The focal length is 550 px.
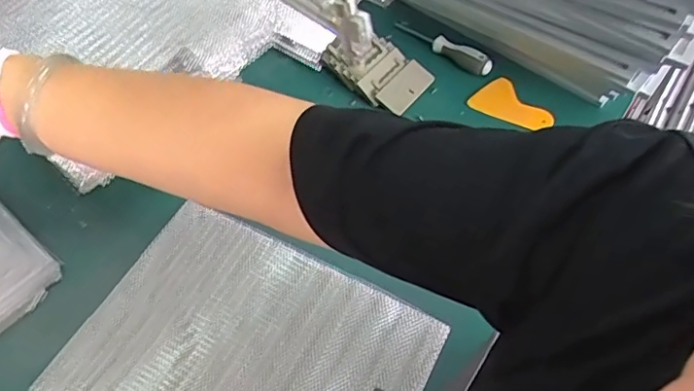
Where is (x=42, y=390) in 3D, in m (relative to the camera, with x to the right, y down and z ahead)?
(-0.287, 0.183, 0.515)

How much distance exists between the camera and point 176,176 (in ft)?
1.249

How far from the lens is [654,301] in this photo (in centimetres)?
22.6

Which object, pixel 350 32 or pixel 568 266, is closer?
pixel 568 266

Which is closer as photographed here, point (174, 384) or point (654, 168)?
point (654, 168)

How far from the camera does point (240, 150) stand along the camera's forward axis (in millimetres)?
358

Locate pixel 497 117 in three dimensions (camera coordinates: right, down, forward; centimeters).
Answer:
(19.1, -9.9, 69.5)

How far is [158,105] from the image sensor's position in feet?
1.199

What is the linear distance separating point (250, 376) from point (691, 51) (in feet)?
1.818

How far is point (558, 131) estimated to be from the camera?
298mm

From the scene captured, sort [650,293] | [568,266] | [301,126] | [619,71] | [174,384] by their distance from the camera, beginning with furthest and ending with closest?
[619,71] → [174,384] → [301,126] → [568,266] → [650,293]

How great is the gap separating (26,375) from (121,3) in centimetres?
38.6

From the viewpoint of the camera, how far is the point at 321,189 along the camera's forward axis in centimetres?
34.2

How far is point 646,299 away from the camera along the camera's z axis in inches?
8.96

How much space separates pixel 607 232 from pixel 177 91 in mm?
279

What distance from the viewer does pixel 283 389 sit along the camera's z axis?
1.720 feet

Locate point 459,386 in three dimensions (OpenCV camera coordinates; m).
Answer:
(0.105, 0.179, 0.512)

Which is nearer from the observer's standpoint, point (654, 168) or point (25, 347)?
point (654, 168)

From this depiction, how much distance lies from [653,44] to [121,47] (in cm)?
54.7

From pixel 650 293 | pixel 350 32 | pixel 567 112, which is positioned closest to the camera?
pixel 650 293

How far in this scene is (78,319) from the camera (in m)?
0.573

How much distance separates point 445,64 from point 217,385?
49.5 centimetres

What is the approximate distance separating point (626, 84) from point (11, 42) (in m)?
0.649
